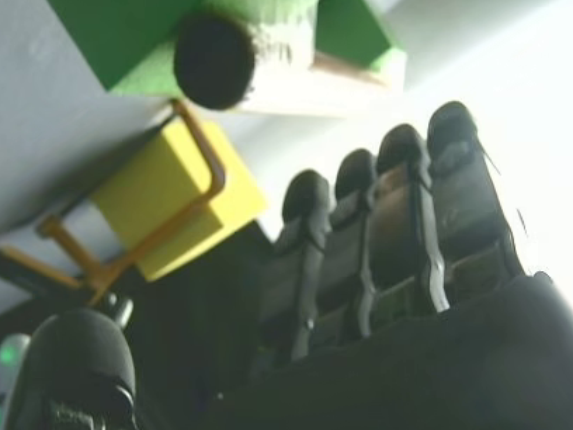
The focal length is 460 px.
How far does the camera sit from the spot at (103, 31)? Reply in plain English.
The spot at (103, 31) is at a depth of 15.3 centimeters.
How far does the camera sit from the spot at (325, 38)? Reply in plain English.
The spot at (325, 38) is at a depth of 38.3 centimeters.
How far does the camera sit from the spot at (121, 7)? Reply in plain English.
The spot at (121, 7) is at a depth of 14.9 centimeters.
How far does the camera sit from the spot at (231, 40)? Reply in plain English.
The spot at (231, 40) is at a depth of 14.3 centimeters.
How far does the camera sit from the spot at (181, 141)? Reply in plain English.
The spot at (181, 141) is at a depth of 42.9 centimeters.
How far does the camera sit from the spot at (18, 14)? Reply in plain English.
The spot at (18, 14) is at a depth of 20.0 centimeters.
